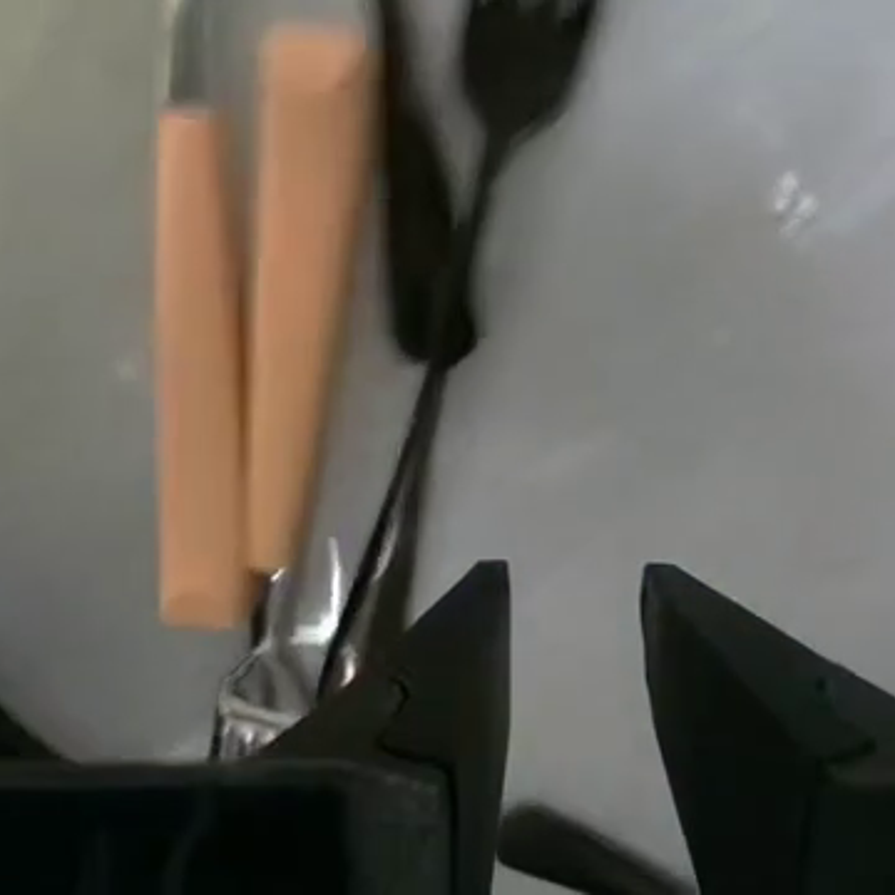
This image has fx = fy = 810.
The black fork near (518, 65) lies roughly 4.1 in from the fingertips.
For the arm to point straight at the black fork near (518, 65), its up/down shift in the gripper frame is 2.9 in up.
